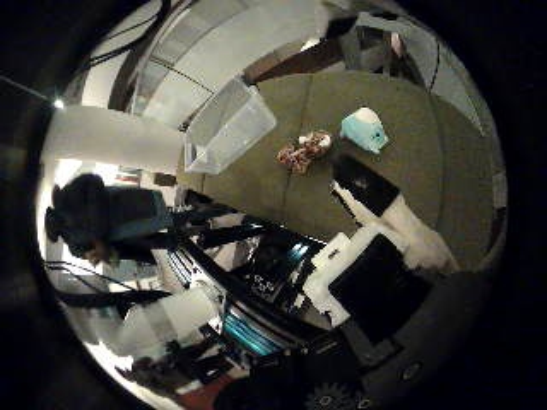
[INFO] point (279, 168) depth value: 49.0 cm
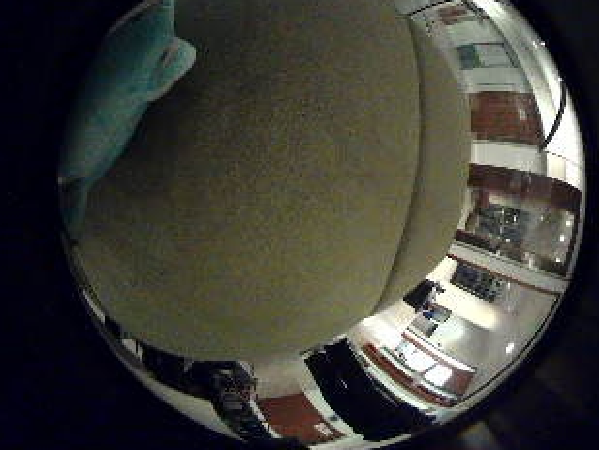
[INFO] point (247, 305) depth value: 13.4 cm
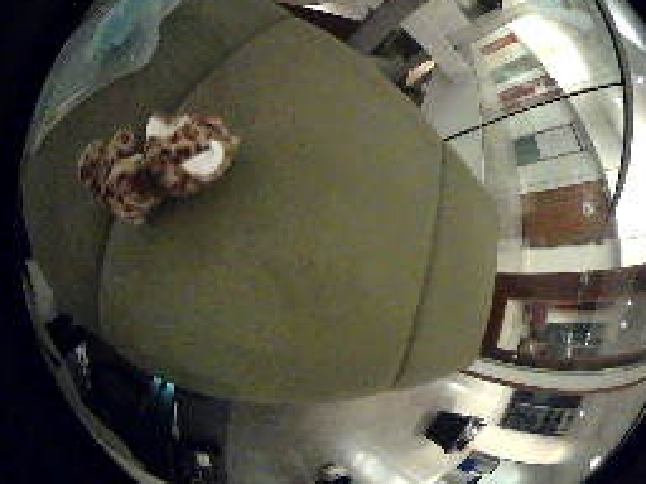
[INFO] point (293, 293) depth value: 26.7 cm
